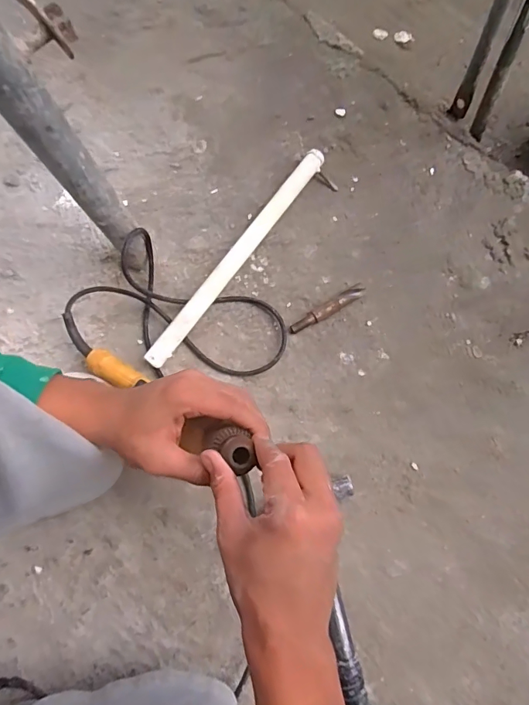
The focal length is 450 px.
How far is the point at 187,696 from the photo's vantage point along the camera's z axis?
44.2 cm

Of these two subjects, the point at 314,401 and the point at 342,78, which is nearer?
the point at 314,401

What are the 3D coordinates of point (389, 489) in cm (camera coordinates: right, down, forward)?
(16.0, 17.6, 57.1)

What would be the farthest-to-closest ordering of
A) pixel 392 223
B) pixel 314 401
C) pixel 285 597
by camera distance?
pixel 392 223, pixel 314 401, pixel 285 597

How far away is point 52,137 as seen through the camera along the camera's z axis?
14.91 inches

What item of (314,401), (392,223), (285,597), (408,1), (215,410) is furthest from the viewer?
(408,1)

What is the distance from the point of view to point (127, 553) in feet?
1.821

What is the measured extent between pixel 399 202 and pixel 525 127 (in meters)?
0.295

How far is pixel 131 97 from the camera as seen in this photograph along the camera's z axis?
698mm

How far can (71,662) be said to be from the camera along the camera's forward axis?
0.526 m

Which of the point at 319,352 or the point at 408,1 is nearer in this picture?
the point at 319,352

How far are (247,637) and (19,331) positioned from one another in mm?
501

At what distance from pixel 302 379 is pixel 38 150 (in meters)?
0.393

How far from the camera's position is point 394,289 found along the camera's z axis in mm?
628

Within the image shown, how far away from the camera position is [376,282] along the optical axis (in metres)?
0.631

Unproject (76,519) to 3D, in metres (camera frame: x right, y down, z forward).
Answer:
(-0.236, 0.210, 0.559)

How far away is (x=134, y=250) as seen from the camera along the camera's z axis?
22.82 inches

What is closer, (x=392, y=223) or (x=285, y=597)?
(x=285, y=597)

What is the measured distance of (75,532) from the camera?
21.94 inches

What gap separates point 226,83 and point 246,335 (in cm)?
41.8

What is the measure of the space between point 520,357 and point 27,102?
623 millimetres

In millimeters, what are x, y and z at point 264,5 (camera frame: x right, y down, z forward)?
(1, -582, 745)

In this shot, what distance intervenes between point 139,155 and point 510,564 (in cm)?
76.2
